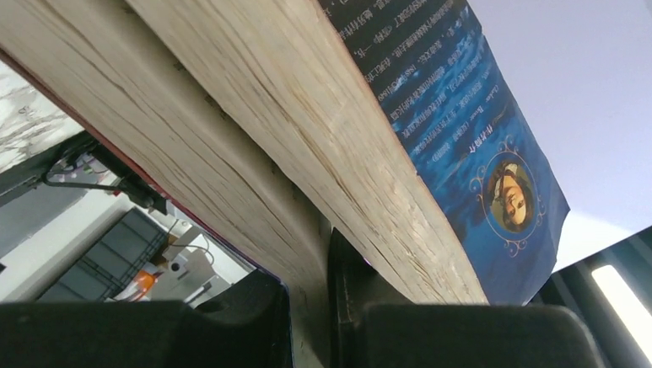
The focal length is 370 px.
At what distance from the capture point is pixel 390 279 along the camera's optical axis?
0.311 ft

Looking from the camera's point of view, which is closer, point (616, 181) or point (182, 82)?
point (182, 82)

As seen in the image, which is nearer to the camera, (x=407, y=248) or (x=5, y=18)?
(x=5, y=18)

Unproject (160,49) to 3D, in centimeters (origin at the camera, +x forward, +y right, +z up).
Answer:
(6.4, -2.9, 2.3)

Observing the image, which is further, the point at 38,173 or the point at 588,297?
the point at 588,297

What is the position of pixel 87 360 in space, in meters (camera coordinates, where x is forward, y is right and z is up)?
(0.031, -0.020, -0.015)

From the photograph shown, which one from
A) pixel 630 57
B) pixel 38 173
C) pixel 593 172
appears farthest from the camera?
pixel 593 172

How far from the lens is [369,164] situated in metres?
0.09

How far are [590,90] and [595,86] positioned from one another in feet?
0.04

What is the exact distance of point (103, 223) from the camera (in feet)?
7.79

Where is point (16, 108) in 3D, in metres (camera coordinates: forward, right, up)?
(0.278, -0.232, 0.057)

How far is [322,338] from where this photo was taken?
0.09 meters

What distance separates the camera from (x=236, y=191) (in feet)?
0.24

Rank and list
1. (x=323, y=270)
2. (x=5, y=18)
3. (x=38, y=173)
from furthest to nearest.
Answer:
(x=38, y=173)
(x=323, y=270)
(x=5, y=18)

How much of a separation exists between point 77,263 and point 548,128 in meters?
2.77

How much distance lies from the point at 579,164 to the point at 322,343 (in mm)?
883

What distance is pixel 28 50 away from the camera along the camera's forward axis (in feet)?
0.19

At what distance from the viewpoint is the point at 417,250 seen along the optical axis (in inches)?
3.90

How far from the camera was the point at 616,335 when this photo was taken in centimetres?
169.5

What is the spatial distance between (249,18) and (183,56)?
13mm

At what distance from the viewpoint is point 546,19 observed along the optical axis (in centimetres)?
67.2

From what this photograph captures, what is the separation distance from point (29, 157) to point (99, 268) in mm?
2467

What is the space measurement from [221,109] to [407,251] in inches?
2.32
